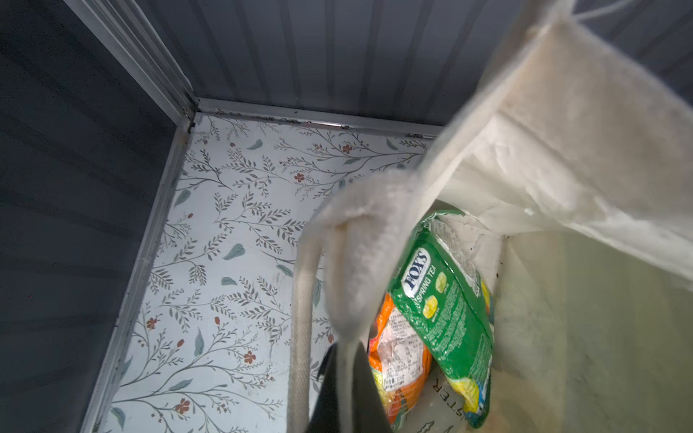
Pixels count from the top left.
shallower of the green candy packet at (443, 300) and point (309, 155): green candy packet at (443, 300)
point (397, 70)/point (447, 320) closer to camera: point (447, 320)
point (452, 23) distance from lens (meters): 0.294
point-to-point distance the green candy packet at (443, 300)–point (457, 341) (meters): 0.027
range offset point (161, 301) behind point (457, 341) (meters): 0.184
camera depth of point (180, 195) (meters): 0.372
